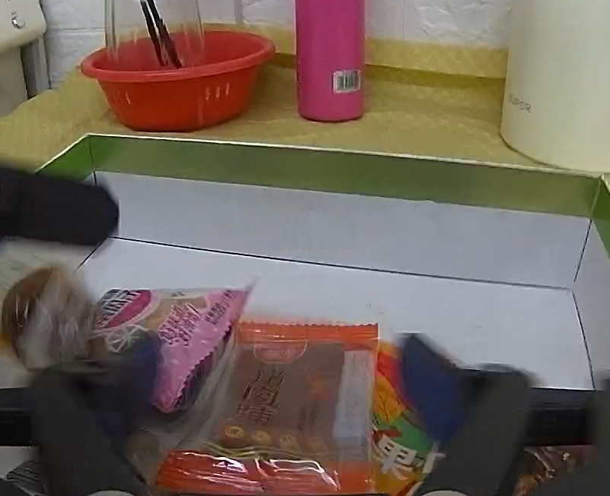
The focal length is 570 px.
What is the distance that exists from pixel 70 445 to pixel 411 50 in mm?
523

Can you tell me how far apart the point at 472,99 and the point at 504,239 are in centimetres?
28.9

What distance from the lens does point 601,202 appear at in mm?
242

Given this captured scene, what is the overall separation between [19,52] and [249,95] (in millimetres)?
366

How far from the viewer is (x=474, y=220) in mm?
271

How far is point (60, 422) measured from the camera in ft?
0.239

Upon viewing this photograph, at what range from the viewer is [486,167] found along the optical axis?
0.256m

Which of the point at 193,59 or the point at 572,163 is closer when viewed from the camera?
the point at 572,163

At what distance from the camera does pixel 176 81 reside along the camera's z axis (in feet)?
1.443

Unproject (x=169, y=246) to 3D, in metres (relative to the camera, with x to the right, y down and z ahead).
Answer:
(-0.078, 0.000, 0.321)

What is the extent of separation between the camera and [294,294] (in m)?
0.287

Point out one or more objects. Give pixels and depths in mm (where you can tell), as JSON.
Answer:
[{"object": "brown snack", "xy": [43, 316]}, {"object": "pink packet", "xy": [181, 331]}, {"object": "counter", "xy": [433, 140], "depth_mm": 468}, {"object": "orange jerky packet", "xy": [288, 400]}]

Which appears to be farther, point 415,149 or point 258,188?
point 415,149

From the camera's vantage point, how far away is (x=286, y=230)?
0.297m

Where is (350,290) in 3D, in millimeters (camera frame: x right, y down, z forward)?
(23, 22, 287)

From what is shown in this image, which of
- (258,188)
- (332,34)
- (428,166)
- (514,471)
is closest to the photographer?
(514,471)

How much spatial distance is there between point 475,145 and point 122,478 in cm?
44.3

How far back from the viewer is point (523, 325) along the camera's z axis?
0.853ft
